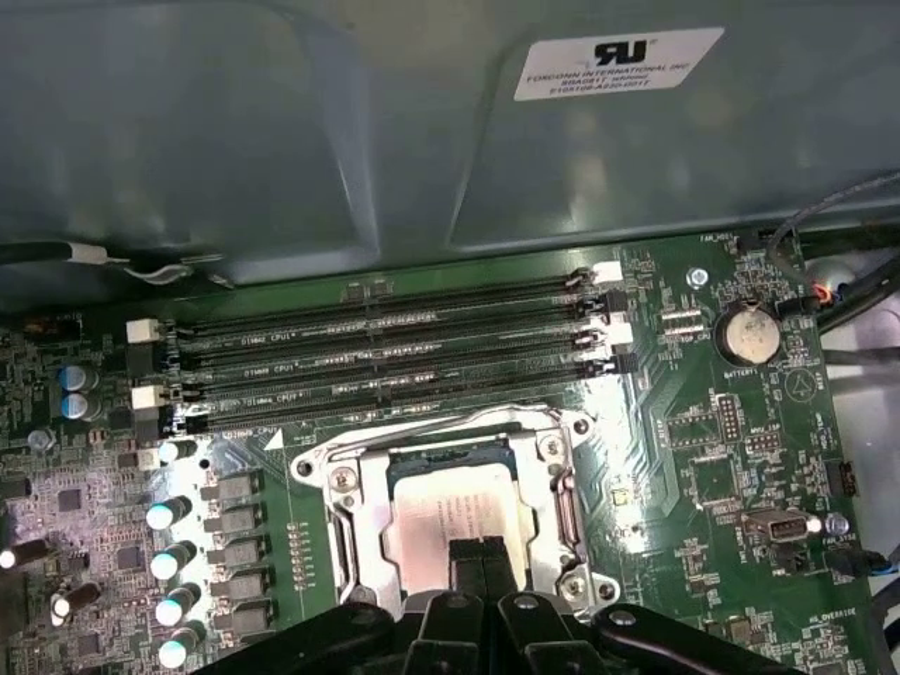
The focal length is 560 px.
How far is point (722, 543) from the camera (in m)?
0.193
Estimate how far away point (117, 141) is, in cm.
9.5
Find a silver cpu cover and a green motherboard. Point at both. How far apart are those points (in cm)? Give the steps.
Silver cpu cover: at (508, 484), depth ≈ 18.1 cm
Green motherboard: at (713, 446), depth ≈ 19.7 cm
Difference in the image plane ≈ 7.5 cm
Depth difference = 19.7 − 18.1 = 1.6 cm
Total distance = √(difference in the image plane² + depth difference²) = √(7.5² + 1.6²) = 7.7 cm
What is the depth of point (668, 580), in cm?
19.0
